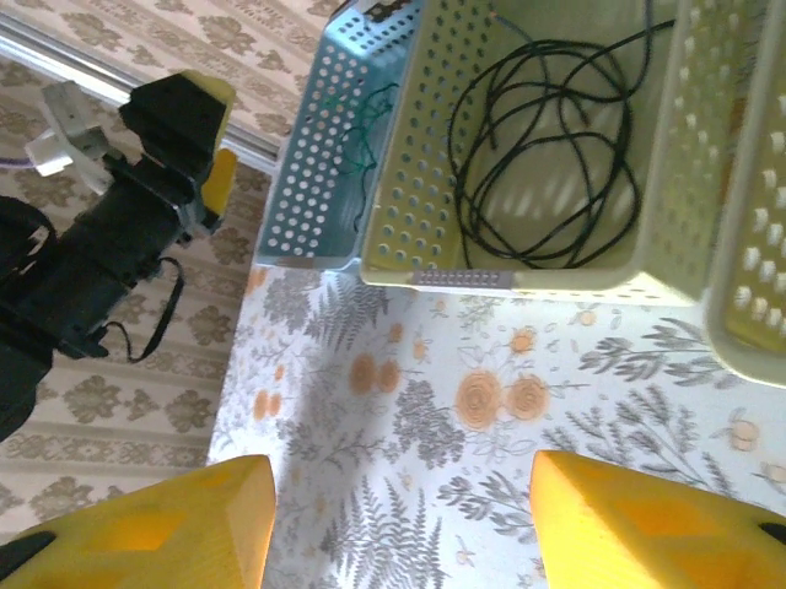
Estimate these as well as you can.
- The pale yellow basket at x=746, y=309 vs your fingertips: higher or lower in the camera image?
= higher
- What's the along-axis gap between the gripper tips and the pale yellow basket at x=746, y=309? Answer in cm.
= 8.1
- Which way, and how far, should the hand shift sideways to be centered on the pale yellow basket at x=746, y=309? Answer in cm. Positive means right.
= 12.4
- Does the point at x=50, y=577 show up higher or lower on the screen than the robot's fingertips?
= lower
